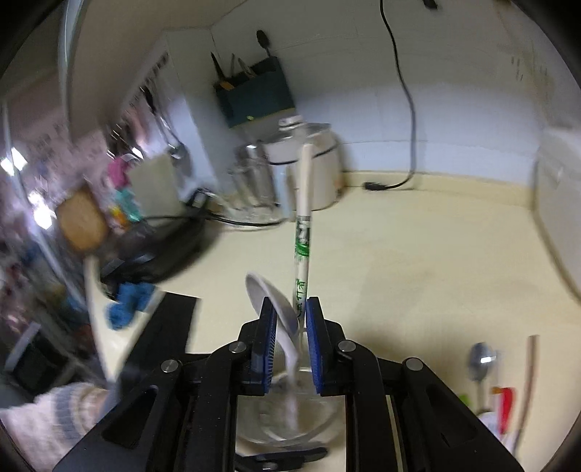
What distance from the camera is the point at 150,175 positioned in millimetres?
445

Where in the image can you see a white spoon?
[280,312]

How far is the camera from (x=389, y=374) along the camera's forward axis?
0.07m

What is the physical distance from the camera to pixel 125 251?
434 millimetres

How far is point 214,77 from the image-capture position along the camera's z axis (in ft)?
1.75

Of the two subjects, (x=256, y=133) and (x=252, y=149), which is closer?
(x=252, y=149)

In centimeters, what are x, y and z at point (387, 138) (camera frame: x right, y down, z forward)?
(24.4, -26.4, 46.1)

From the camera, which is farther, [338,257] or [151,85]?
[151,85]

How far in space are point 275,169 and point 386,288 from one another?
34.6 centimetres

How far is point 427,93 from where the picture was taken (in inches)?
12.90

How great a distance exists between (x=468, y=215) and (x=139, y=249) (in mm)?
705

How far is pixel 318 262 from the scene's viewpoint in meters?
0.38

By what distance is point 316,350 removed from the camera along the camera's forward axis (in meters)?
0.08

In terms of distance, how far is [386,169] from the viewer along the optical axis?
512mm

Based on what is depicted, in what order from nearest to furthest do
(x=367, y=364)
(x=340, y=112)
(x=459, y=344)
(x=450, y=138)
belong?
(x=367, y=364), (x=459, y=344), (x=450, y=138), (x=340, y=112)

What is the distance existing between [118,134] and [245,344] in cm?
138.4

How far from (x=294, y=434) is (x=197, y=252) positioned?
0.47m

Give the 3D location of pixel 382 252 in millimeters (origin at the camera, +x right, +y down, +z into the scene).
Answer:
(157, 9, 346)
